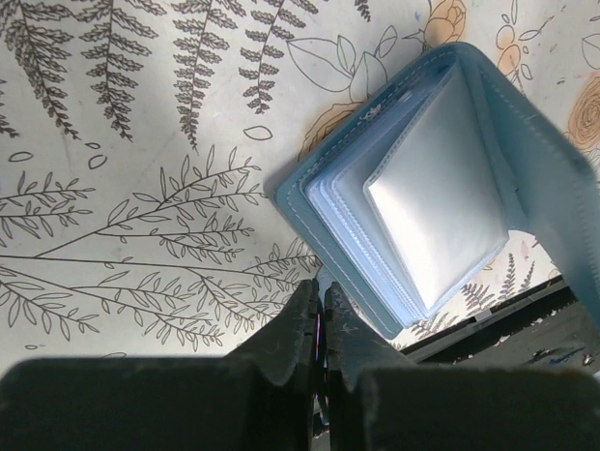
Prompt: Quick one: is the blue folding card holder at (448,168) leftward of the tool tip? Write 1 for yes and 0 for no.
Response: 0

